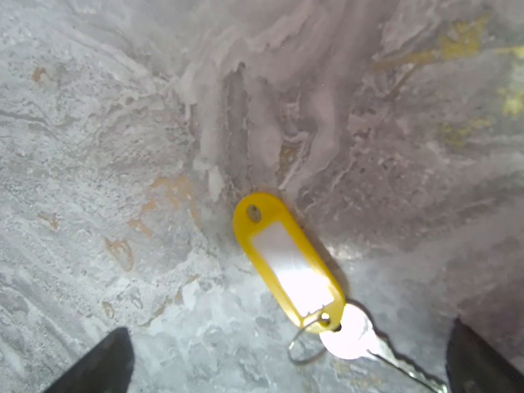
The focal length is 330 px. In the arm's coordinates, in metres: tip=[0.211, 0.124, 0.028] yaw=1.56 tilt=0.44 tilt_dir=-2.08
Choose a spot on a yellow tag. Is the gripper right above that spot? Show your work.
Yellow tag: pixel (296, 276)
Where the gripper would land: (305, 302)
Offset right in the picture: about -0.003 m
Offset up in the picture: about 0.009 m
Picture right, in the arm's axes = (cos(yaw), sin(yaw)) = (cos(1.56), sin(1.56)) = (0.011, 1.000)
Picture up, in the arm's axes = (-sin(yaw), cos(yaw)) = (-1.000, 0.011)
Move = offset right * picture right + offset up * picture up = -0.003 * (0.011, 1.000) + 0.009 * (-1.000, 0.011) = (-0.009, -0.003) m
New position = tip + move = (0.211, 0.124) + (-0.009, -0.003) = (0.202, 0.121) m
Distance to move = sqrt((-0.009)^2 + (-0.003)^2) = 0.009 m
Lined up (within 0.02 m)? 0.009 < 0.02, so yes
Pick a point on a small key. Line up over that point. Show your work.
Small key: pixel (354, 342)
Where the gripper would land: (305, 302)
Offset right in the picture: about 0.017 m
Offset up in the picture: about -0.011 m
Picture right, in the arm's axes = (cos(yaw), sin(yaw)) = (cos(1.56), sin(1.56)) = (0.011, 1.000)
Picture up, in the arm's axes = (-sin(yaw), cos(yaw)) = (-1.000, 0.011)
Move = offset right * picture right + offset up * picture up = 0.017 * (0.011, 1.000) + (-0.011) * (-1.000, 0.011) = (0.011, 0.017) m
New position = tip + move = (0.211, 0.124) + (0.011, 0.017) = (0.222, 0.141) m
Distance to move = sqrt(0.011^2 + 0.017^2) = 0.02025 m
Lined up already (within 0.02 m)? 0.02025 >= 0.02, so no
